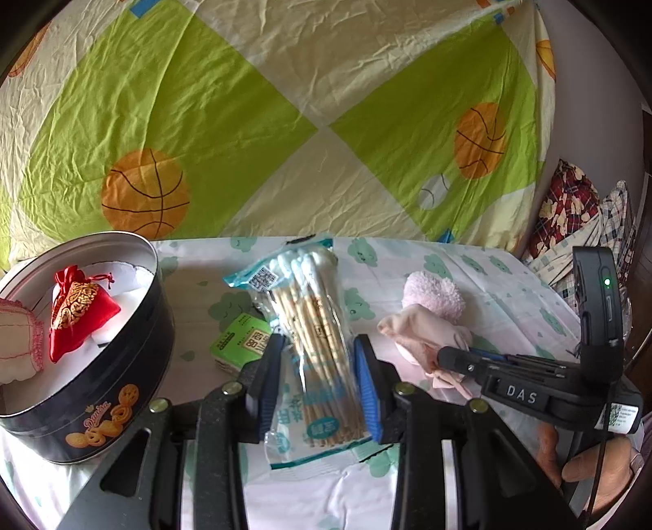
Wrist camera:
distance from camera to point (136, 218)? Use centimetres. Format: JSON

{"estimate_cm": 28.9}

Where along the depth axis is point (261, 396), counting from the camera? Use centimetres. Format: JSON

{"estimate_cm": 7.6}

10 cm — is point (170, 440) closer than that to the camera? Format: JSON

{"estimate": true}

